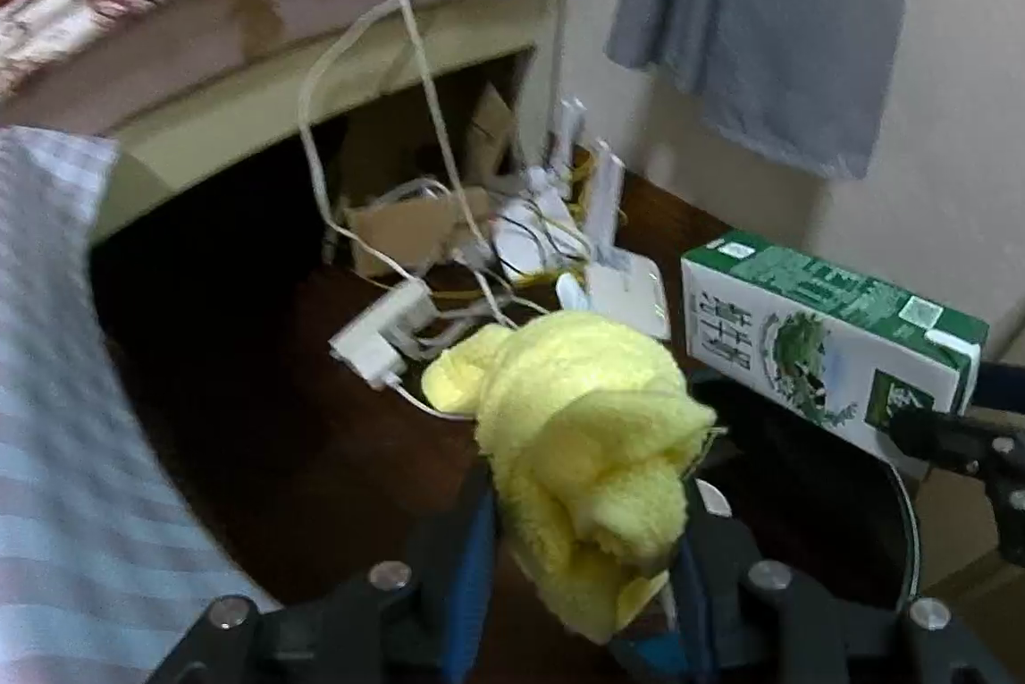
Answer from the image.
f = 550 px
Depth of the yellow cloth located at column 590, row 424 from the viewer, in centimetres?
10.0
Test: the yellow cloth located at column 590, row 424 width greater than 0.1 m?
no
